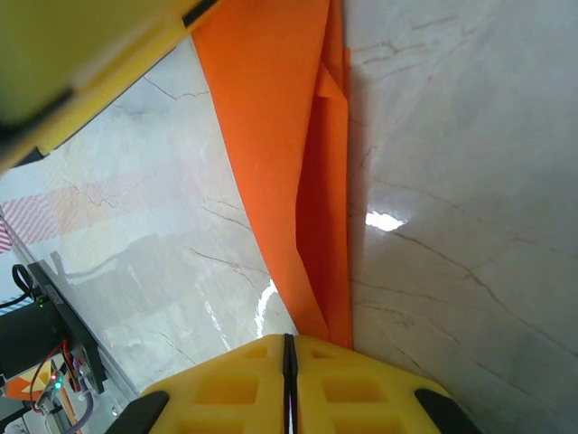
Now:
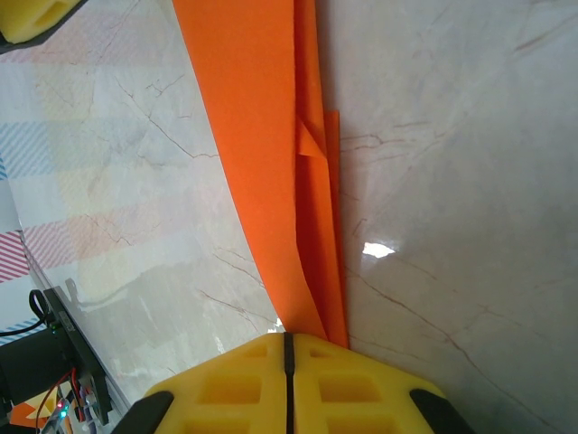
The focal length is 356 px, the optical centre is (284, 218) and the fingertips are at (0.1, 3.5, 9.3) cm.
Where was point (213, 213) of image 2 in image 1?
[201, 160]
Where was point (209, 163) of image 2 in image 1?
[195, 103]
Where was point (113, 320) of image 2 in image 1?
[101, 290]
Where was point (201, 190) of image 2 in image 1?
[187, 136]
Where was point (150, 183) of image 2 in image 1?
[129, 134]
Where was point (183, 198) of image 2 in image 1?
[167, 147]
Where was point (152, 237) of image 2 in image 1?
[135, 196]
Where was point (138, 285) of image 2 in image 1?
[126, 254]
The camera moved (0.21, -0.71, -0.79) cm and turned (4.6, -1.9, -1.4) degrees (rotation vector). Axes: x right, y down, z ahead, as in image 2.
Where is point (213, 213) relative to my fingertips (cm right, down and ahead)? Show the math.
In image 1: (201, 160)
Lens distortion: small
With the camera's turn undone = (201, 160) rotated by (-4.6, 1.9, 1.4) degrees = (215, 187)
Shift in y = 187 − 213 = -26 px
Pixels from centre = 187 − 218 = -31 px
Depth = (focal length × move down − pixels from centre × move ahead) ÷ shift = (356 × (-0.71) − (-31) × (-0.79)) ÷ (-26) = (-252.76 − 24.49) ÷ (-26) = -277.25 ÷ (-26) = 10.7 cm
Right of the camera = (x − centre x) × depth ÷ focal length = (213 − 284) × 10.7 ÷ 356 = -2.1 cm
Down from the camera = (y − centre y) × depth ÷ focal length = (213 − 218) × 10.7 ÷ 356 = -0.2 cm
Offset = (right, down, depth) − fingertips = (-2.1, -0.2, 10.7) − (0.1, 3.5, 9.3) = (-2.2, -3.7, 1.4) cm
Is that point where the fingertips would close? no
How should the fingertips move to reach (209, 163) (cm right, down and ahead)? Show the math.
In image 1: (195, 103)
Lens distortion: small
With the camera's turn undone = (195, 103) rotated by (-4.6, 1.9, 1.4) degrees = (212, 133)
Shift in y = 133 − 163 = -30 px
Pixels from centre = 133 − 218 = -85 px
Depth = (focal length × move down − pixels from centre × move ahead) ÷ shift = (356 × (-0.71) − (-85) × (-0.79)) ÷ (-30) = (-252.76 − 67.15) ÷ (-30) = -319.91 ÷ (-30) = 10.7 cm
Right of the camera = (x − centre x) × depth ÷ focal length = (209 − 284) × 10.7 ÷ 356 = -2.3 cm
Down from the camera = (y − centre y) × depth ÷ focal length = (163 − 218) × 10.7 ÷ 356 = -1.7 cm
Offset = (right, down, depth) − fingertips = (-2.3, -1.7, 10.7) − (0.1, 3.5, 9.3) = (-2.4, -5.2, 1.4) cm
Is that point where the fingertips would close? no
